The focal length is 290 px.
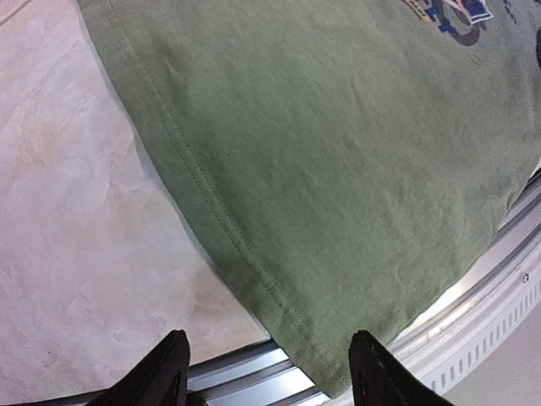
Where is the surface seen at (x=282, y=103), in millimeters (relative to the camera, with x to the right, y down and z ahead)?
(9, -58, 168)

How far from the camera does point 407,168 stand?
0.18 meters

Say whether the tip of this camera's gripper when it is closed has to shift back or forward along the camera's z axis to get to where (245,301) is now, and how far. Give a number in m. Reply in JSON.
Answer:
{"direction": "forward", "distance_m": 0.065}

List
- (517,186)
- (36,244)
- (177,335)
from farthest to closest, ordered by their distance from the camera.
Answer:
(517,186) > (36,244) > (177,335)

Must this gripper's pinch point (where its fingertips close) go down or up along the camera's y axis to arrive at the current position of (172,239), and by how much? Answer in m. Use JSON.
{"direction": "up", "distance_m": 0.030}

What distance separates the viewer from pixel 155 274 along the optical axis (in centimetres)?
15.2

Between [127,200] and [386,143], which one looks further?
[386,143]

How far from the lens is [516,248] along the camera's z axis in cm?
20.3

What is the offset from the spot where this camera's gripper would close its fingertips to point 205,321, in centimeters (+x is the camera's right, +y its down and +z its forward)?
(-3.7, 1.9, 6.2)

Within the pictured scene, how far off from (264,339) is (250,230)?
6.8 cm

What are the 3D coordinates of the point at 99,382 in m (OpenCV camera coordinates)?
(-0.111, 0.121, 0.140)

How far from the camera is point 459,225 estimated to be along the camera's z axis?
0.18m

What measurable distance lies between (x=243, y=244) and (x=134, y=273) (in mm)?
66

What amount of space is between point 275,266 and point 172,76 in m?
0.13

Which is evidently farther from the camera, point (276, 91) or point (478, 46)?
point (478, 46)

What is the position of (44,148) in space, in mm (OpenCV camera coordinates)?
(-142, -32, 143)

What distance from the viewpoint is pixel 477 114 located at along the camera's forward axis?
0.20 m

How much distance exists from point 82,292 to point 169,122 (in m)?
0.12

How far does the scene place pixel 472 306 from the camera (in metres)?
0.19

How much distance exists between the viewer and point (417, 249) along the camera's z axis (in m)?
0.18

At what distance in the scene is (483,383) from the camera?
0.19m

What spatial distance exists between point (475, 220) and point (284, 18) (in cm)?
21.0

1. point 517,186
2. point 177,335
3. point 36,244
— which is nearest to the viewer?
point 177,335

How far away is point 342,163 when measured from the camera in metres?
0.17

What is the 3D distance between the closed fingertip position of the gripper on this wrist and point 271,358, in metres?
0.08

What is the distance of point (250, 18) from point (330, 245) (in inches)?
6.20
